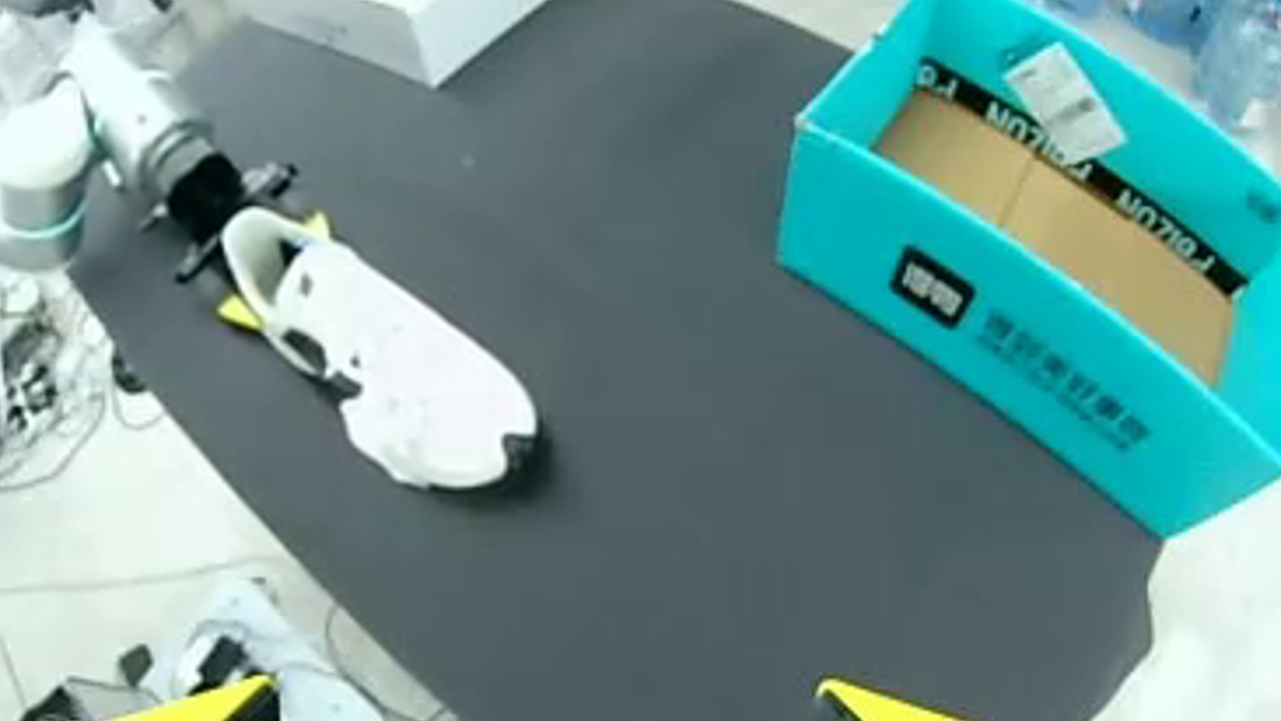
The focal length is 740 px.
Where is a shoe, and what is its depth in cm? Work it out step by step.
Position in the image: (442, 414)
Edges: (337, 394), (411, 297)
Size in pixels = √((411 - 337)² + (394 - 297)²) = 122 px
Actual size ≈ 8.7 cm
Depth = focal length · actual size / size in pixels = 740 · 8.7 / 122 = 52.8 cm
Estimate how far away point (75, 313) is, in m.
1.730
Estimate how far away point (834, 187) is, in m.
0.447
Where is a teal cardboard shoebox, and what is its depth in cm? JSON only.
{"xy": [1009, 201], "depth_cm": 55.1}
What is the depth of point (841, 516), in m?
0.482
